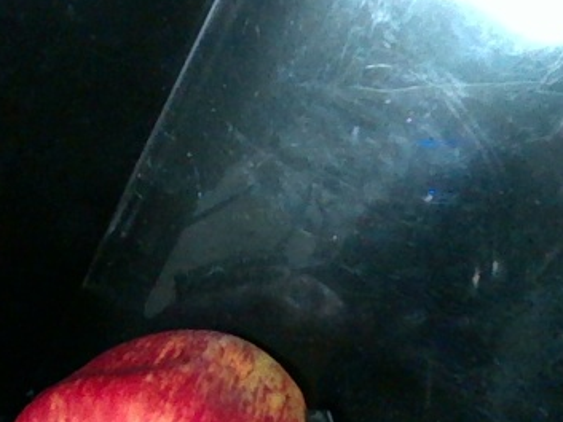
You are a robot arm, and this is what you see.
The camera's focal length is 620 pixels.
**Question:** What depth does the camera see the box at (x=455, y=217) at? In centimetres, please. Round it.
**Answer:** Its depth is about 15 centimetres.

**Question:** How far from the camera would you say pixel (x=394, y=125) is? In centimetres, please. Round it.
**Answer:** Looks like 15 centimetres.

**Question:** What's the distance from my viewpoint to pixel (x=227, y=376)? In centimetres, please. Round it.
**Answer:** Roughly 13 centimetres.

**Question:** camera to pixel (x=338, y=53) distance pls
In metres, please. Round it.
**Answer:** That's 0.15 metres.

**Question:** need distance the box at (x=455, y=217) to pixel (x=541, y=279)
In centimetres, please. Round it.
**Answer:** Somewhere around 2 centimetres.

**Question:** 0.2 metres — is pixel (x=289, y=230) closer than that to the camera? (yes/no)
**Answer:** yes

